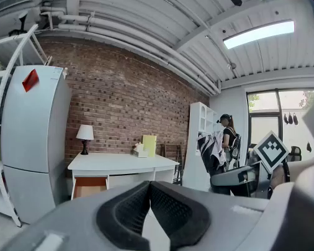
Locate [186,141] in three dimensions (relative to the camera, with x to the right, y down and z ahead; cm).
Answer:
(71.5, 36.5, 215.6)

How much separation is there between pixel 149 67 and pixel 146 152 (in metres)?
1.56

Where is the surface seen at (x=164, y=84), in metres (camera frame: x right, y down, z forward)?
(0.164, -0.837, 1.876)

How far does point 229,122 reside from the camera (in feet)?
5.28

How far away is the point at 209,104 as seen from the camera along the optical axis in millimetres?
3035

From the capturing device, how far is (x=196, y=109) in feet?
6.81

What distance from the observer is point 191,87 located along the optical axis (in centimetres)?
241.8

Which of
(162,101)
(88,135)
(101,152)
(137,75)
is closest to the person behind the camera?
(88,135)

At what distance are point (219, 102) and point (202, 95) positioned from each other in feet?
2.25

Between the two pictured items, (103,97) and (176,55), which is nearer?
(103,97)

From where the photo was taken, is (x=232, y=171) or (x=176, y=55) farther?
(x=176, y=55)

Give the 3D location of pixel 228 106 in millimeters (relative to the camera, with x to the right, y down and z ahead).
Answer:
(2205, -628, 2577)

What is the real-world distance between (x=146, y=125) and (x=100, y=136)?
0.73 meters

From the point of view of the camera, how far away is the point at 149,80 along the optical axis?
5.464 feet

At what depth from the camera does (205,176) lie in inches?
63.16

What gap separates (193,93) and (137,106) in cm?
171.6

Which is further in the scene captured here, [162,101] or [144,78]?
[162,101]

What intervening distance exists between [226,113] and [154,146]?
102.75 inches

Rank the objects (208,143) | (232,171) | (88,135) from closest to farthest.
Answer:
(232,171)
(208,143)
(88,135)

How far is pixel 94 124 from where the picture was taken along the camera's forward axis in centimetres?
111.9

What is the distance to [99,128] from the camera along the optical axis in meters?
1.15

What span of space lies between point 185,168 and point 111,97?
2.03 m

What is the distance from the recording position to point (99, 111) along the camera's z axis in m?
1.16
